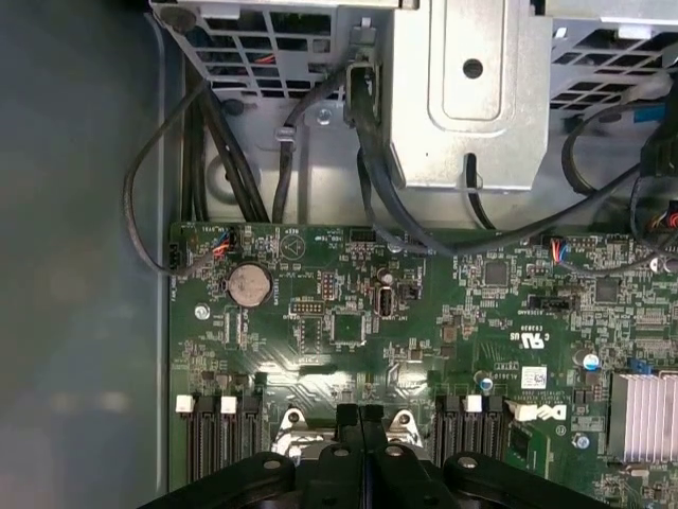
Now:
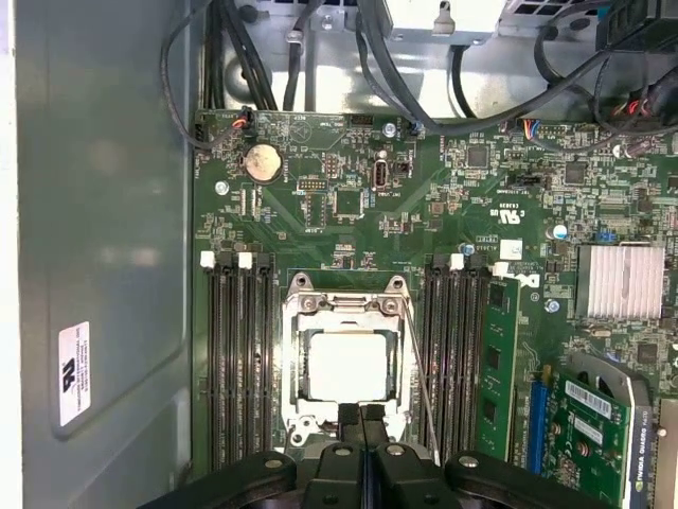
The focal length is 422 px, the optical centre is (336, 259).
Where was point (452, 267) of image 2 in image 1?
[468, 409]
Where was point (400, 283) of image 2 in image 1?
[408, 418]
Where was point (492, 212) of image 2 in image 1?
[512, 336]
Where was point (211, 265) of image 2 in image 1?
[189, 410]
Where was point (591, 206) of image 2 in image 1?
[625, 327]
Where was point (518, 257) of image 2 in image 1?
[542, 386]
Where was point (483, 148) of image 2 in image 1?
[502, 264]
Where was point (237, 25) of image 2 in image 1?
[220, 125]
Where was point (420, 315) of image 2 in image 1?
[429, 453]
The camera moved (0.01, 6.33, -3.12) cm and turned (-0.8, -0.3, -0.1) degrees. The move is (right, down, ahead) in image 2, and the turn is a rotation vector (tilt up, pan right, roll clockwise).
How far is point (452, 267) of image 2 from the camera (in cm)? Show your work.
Match in image 1: (468, 409)
Lens distortion: small
Without the rotation = (468, 409) rotated by (0.8, 0.3, 0.1) degrees = (470, 403)
Shift in y = 403 - 267 = 136 px
Pixels from centre = 403 - 259 = 144 px
Depth = (focal length * move down - pixels from centre * move ahead) / shift = (422 * 6.33 - 144 * (-3.12)) / 136 = (2671.26 - (-449.28)) / 136 = 3120.54 / 136 = 22.9 cm
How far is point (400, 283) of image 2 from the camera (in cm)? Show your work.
Match in image 1: (408, 418)
Lens distortion: small
Without the rotation = (408, 418) rotated by (0.8, 0.3, 0.1) degrees = (410, 412)
Shift in y = 412 - 283 = 129 px
Pixels from centre = 412 - 259 = 153 px
Depth = (focal length * move down - pixels from centre * move ahead) / shift = (422 * 6.33 - 153 * (-3.12)) / 129 = (2671.26 - (-477.36)) / 129 = 3148.62 / 129 = 24.4 cm
